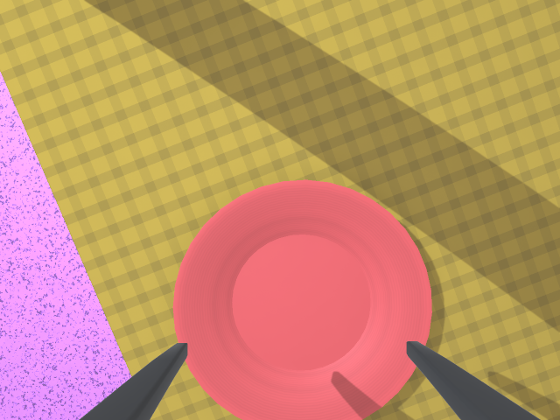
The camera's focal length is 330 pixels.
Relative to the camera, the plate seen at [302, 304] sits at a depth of 23.5 centimetres.
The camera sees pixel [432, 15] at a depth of 22.8 centimetres.
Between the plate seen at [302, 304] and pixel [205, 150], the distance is 13.1 centimetres.
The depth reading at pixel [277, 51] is 22.9 centimetres.
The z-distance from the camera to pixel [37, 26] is 22.8 centimetres.
